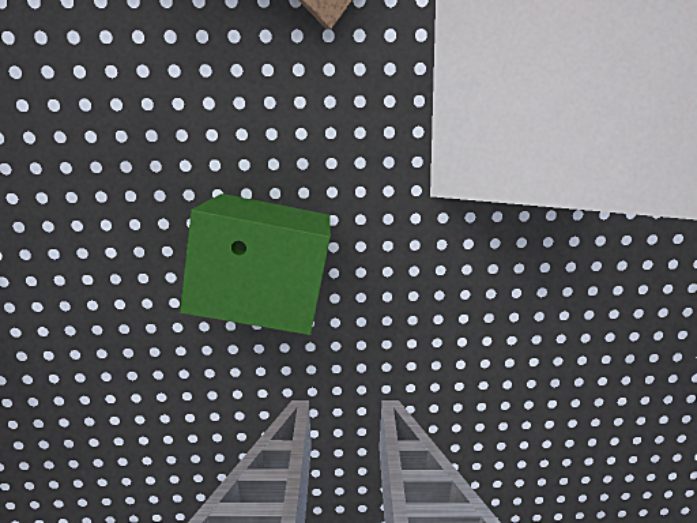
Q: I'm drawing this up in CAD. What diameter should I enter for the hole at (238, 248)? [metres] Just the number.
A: 0.007
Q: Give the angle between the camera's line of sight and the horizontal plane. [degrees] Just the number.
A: 74
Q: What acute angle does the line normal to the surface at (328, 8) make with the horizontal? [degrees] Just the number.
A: 68
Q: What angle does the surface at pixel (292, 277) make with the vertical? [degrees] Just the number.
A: 90
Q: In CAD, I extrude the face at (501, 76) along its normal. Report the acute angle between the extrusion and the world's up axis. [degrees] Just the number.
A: 46
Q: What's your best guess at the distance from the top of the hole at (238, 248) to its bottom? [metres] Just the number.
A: 0.009
